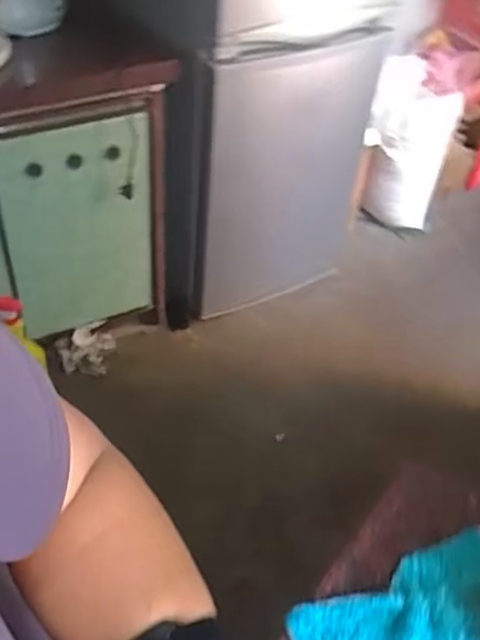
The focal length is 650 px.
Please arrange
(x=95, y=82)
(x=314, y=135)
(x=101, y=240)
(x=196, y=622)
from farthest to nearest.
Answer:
(x=314, y=135)
(x=101, y=240)
(x=95, y=82)
(x=196, y=622)

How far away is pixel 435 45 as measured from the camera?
7.502ft

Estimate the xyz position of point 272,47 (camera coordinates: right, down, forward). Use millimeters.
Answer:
(59, -559, 1578)

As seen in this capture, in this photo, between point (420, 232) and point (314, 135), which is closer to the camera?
point (314, 135)

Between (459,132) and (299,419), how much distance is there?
120.2 cm

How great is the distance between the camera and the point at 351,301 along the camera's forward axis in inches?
83.59

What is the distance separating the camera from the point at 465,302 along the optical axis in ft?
7.11

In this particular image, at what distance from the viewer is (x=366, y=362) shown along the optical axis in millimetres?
1922

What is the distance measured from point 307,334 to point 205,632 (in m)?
1.74

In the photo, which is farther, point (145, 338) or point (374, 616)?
point (145, 338)

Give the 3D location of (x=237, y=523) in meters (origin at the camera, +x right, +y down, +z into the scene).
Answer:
(-0.006, 0.500, 1.534)

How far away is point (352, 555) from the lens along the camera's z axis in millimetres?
515

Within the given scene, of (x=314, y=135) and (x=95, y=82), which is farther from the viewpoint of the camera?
(x=314, y=135)

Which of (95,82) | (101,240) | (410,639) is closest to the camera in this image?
(410,639)

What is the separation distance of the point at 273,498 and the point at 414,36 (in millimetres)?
1534

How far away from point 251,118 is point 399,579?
146.3cm

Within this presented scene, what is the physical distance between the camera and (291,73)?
1.64 meters

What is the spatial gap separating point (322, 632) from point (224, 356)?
141.2 cm

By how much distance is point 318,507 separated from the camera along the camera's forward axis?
158.7 cm

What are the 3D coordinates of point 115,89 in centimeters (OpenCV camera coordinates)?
(-26.7, -46.1, 148.4)

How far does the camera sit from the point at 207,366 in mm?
1828

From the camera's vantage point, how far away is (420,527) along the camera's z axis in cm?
55.1

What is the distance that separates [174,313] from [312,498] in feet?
2.23
